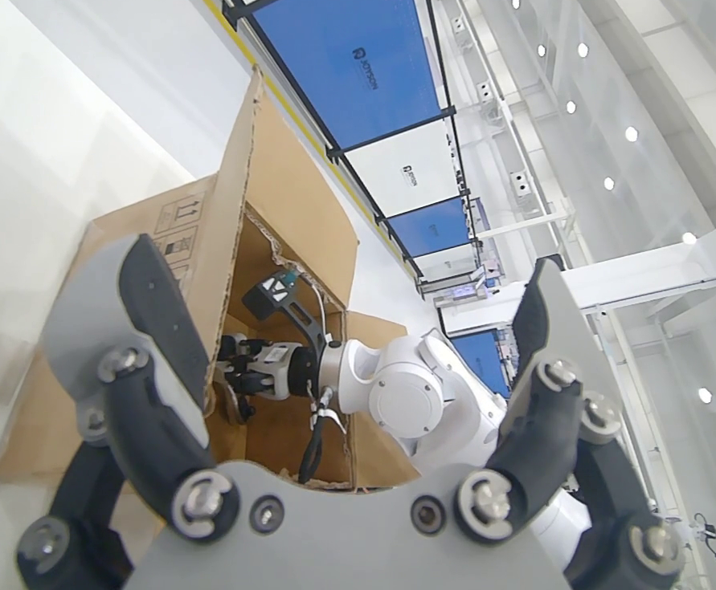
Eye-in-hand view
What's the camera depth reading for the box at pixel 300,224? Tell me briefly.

Roughly 0.44 m.

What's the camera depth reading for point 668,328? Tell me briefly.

Roughly 6.02 m.

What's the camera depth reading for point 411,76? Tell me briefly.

Roughly 2.63 m.

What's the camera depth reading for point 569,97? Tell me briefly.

Roughly 6.17 m.

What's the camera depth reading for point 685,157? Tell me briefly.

Roughly 4.73 m.

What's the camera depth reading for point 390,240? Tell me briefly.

Roughly 4.93 m.

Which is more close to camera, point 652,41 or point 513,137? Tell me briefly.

Pretty sure it's point 652,41.

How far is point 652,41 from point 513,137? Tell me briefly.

Straight line: 2.36 m.

